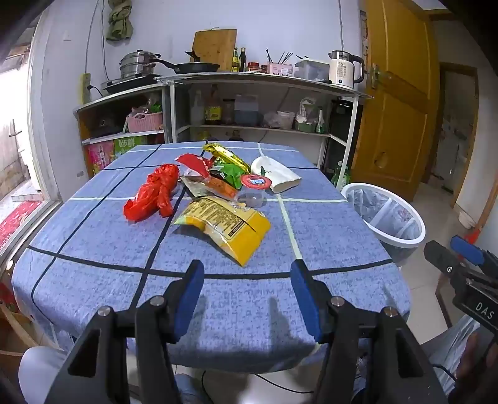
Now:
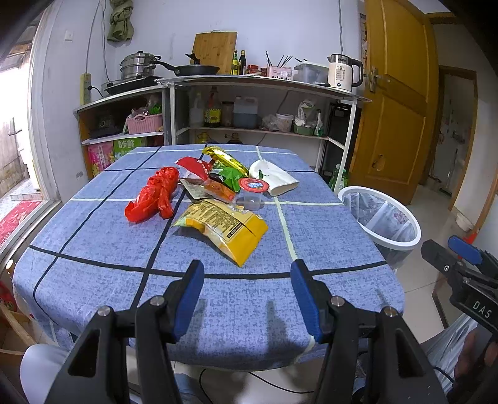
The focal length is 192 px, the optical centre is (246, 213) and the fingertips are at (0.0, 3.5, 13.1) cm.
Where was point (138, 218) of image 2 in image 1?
[137, 216]
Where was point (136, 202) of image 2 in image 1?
[135, 200]
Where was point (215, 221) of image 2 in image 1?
[216, 218]
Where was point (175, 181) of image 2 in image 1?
[175, 178]
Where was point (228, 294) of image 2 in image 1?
[230, 295]
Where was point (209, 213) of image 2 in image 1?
[210, 211]
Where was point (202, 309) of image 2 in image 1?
[203, 311]
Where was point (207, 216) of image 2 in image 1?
[207, 214]
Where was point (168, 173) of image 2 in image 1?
[168, 170]
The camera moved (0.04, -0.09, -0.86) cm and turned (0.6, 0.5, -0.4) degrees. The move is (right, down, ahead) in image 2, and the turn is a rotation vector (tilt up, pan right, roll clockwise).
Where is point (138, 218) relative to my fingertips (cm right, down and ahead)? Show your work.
Same point in image 1: (137, 216)
Lens distortion: too large to triangulate
Estimated depth ≈ 24.4 cm
Right of the camera ≈ -15.5 cm
Down from the camera ≈ 0.7 cm
From the fingertips = (right, down, depth) - fingertips = (-15.5, 0.7, 24.4) - (0.0, 3.5, 13.1) = (-15.5, -2.8, 11.3) cm
Between the fingers? no
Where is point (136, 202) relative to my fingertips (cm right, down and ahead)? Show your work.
Same point in image 1: (135, 200)
Lens distortion: too large to triangulate
Estimated depth ≈ 24.8 cm
Right of the camera ≈ -16.1 cm
Down from the camera ≈ -1.7 cm
From the fingertips = (right, down, depth) - fingertips = (-16.1, -1.7, 24.8) - (0.0, 3.5, 13.1) = (-16.1, -5.2, 11.7) cm
Between the fingers? no
